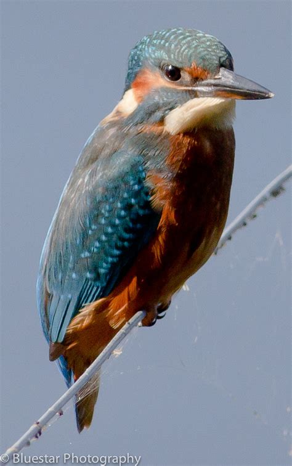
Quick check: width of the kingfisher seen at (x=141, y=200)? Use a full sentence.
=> The kingfisher seen at (x=141, y=200) measures 0.053 m across.
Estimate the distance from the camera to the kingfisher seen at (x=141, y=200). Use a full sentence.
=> The kingfisher seen at (x=141, y=200) lies at roughly 0.370 m from the camera.
